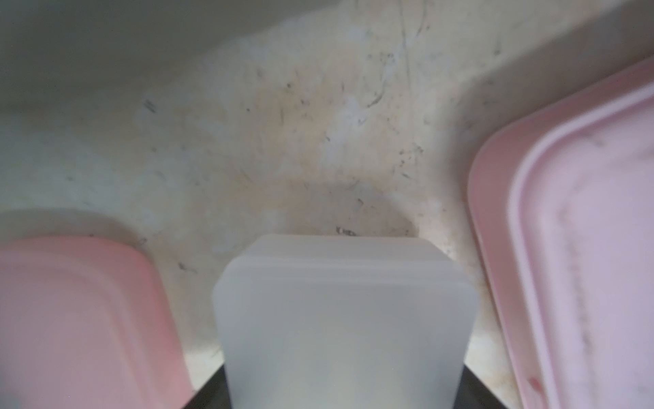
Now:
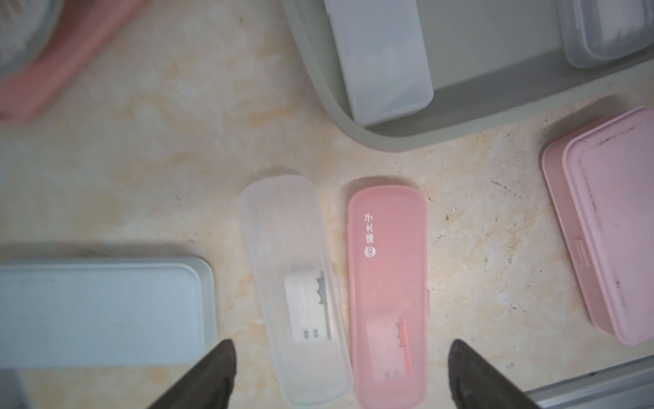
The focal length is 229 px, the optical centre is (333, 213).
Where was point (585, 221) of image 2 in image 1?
[555, 373]
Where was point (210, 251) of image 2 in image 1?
out of view
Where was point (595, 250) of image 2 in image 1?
out of view
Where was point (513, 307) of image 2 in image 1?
out of view
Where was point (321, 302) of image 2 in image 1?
out of view
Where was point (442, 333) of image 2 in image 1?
out of view
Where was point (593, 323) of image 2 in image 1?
out of view
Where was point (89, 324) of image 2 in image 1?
out of view
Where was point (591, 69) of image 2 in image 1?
out of view
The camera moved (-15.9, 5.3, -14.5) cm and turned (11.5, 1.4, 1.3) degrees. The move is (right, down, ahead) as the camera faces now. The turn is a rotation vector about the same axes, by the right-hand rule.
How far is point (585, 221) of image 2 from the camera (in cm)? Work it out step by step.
Same point in image 1: (555, 373)
Lens distortion: small, but non-square pixels can throw off triangulation
Estimated depth ~ 20.6 cm
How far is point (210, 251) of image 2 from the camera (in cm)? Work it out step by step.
Same point in image 1: out of view, so can't triangulate
Estimated depth ~ 22.8 cm
